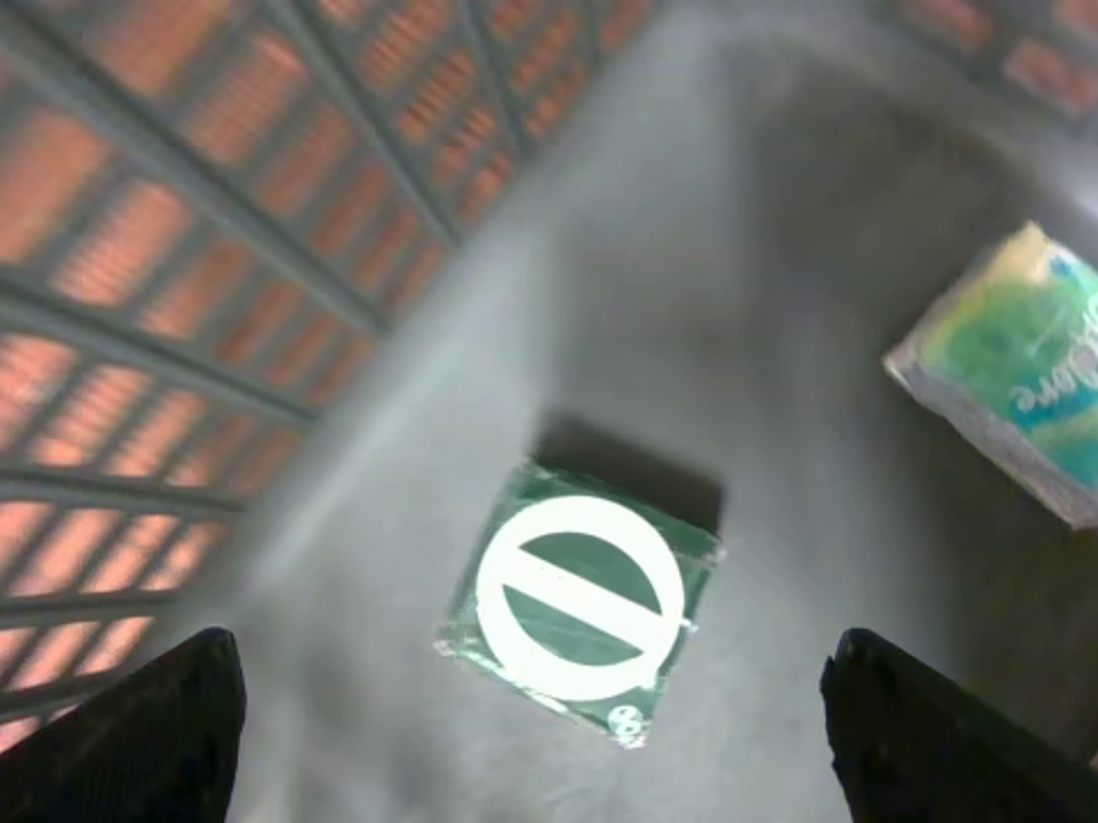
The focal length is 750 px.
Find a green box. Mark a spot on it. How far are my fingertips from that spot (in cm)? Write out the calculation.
Where the fingertips would meet: pixel (519, 675), depth ~ 9.5 cm
Green box: pixel (591, 570), depth ~ 20.7 cm
Ahead = object depth - fingertip depth = 20.7 - 9.5 = 11.2 cm
Right of the fingertips ~ 1.9 cm
Down from the fingertips ~ 1.0 cm
Straight-line distance = sqrt(ahead**2 + right**2 + down**2) = sqrt(11.2**2 + 1.9**2 + 1.0**2) = 11.4 cm
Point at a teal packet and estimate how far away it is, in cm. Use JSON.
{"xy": [1083, 396], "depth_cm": 19.3}
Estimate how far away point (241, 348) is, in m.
0.18
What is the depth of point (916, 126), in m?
0.24
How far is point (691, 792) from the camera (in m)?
0.22
